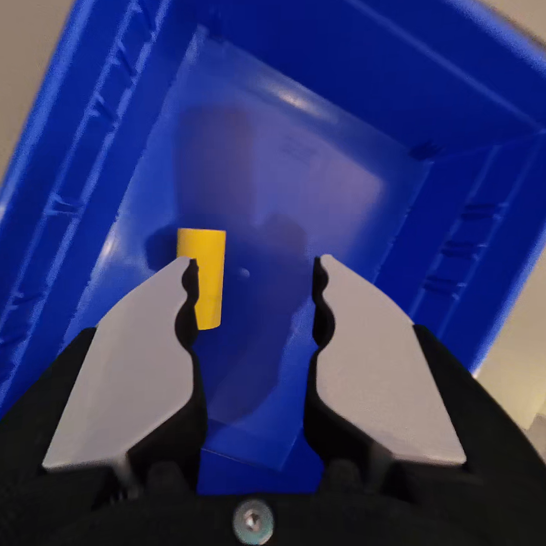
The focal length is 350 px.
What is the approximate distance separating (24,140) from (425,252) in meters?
0.215

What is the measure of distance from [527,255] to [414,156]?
11.4 cm

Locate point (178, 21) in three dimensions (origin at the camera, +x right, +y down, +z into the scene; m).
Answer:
(-0.052, -0.134, 0.187)

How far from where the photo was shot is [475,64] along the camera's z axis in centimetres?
16.7

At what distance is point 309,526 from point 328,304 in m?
0.060

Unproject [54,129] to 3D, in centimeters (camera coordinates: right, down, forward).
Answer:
(-8.3, -5.4, 13.0)

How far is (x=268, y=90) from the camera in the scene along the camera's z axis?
22.8 centimetres

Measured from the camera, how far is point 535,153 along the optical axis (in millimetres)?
185

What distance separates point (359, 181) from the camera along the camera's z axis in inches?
9.77

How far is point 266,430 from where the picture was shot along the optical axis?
261 mm

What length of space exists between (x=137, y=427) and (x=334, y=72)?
214mm

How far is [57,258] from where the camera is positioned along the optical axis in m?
0.173

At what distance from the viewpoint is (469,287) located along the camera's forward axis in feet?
0.610

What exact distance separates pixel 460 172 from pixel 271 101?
12.9cm

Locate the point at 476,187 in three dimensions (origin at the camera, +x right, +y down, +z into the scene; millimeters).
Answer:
(119, -50, 210)

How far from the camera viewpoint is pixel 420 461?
0.205 feet

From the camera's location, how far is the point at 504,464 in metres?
0.063
